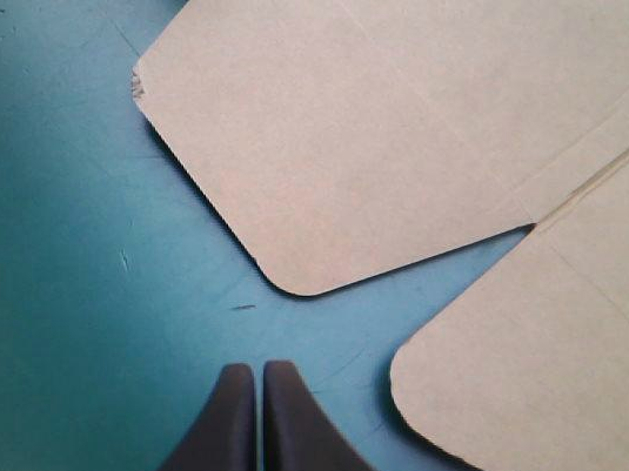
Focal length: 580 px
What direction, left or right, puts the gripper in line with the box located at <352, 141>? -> right
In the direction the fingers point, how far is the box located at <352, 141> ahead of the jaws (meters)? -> 0.145 meters
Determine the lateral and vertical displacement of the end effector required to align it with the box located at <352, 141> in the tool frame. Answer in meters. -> right 0.042 meters and up 0.029 meters
